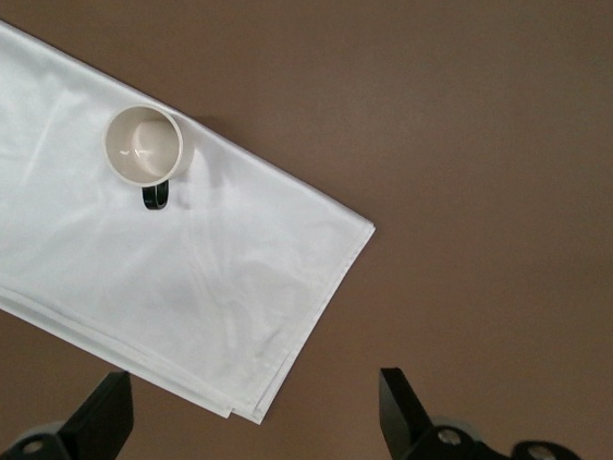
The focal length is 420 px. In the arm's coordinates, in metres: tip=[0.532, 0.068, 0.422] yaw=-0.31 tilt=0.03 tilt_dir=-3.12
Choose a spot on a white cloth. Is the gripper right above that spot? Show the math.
White cloth: at (203, 293)
Going straight down, the gripper lands at: (281, 227)
Offset right in the image ≈ -0.110 m
Offset up in the image ≈ -0.092 m
Image right, in the arm's axes = (cos(yaw), sin(yaw)) = (cos(-0.31), sin(-0.31)) = (0.952, -0.305)
Image up, in the arm's axes = (-sin(yaw), cos(yaw)) = (0.305, 0.952)
Move = offset right × image right + offset up × image up = -0.110 × (0.952, -0.305) + (-0.092) × (0.305, 0.952) = (-0.133, -0.054) m
New position = tip + move = (0.532, 0.068) + (-0.133, -0.054) = (0.399, 0.014) m
Distance to move = √((-0.133)² + (-0.054)²) = 0.144 m
Lined up (within 0.02 m)? 0.144 ≥ 0.02, so no
